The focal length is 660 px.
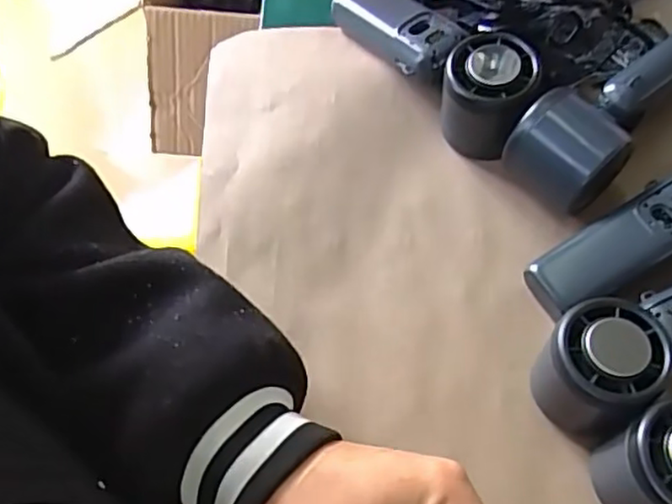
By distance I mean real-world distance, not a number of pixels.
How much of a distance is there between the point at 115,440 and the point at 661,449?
23.4cm

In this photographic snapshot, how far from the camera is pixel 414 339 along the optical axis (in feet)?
1.249

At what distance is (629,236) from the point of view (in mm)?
369

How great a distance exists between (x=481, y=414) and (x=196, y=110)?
1.720ft

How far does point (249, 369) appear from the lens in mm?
276

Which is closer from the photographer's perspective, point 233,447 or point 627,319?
point 233,447

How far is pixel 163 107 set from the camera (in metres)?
0.754

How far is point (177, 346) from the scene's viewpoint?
269 mm

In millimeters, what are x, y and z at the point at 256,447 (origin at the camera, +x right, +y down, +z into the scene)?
(-31, 78, 256)

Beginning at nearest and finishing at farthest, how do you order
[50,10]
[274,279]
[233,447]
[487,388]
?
1. [233,447]
2. [487,388]
3. [274,279]
4. [50,10]

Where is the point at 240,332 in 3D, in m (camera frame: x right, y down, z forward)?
(-0.040, 0.034, 0.279)

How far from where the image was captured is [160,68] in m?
0.736

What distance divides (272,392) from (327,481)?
0.053m

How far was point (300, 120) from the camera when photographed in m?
0.448

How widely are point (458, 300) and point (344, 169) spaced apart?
0.377 feet

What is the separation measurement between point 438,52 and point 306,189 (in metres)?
0.116

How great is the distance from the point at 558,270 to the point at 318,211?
0.148m

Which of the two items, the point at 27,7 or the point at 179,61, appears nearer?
the point at 179,61

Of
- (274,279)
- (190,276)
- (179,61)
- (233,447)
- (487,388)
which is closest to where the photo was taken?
(233,447)

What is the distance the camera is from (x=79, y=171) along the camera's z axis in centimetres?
34.5

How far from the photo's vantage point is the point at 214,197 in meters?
0.430

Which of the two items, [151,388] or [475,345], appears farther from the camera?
[475,345]

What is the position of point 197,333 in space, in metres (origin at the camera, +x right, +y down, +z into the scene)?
(-0.057, 0.034, 0.274)
